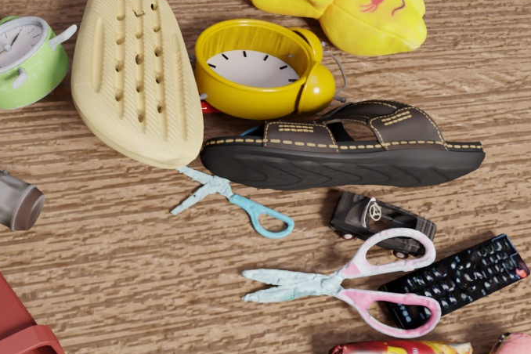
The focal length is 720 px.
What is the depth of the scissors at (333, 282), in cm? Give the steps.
Edges: (243, 299), (434, 299)
True size across the line of sight ≈ 16.5 cm
Size in pixels = 434 - 243 = 191 px
Distance = focal length * true size / size in pixels = 720 * 16.5 / 191 = 62.2 cm
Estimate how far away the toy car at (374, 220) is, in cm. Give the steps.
Edges: (336, 204), (434, 238)
True size across the line of sight ≈ 9.3 cm
Size in pixels = sqrt((434 - 336)^2 + (238 - 204)^2) = 104 px
Distance = focal length * true size / size in pixels = 720 * 9.3 / 104 = 64.4 cm
